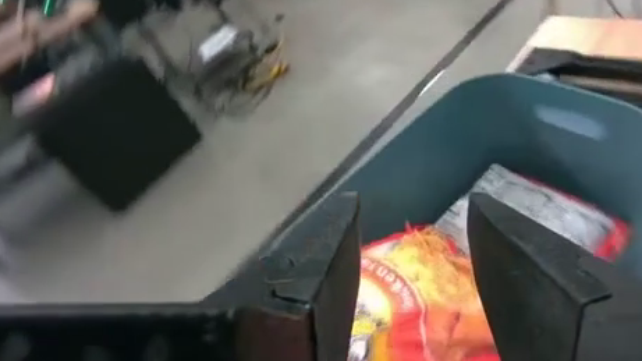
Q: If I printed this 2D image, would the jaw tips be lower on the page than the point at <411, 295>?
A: no
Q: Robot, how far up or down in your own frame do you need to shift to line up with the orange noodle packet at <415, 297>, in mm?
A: down: 130 mm
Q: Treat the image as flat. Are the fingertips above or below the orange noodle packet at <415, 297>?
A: above
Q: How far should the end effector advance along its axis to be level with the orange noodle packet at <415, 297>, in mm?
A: 124 mm
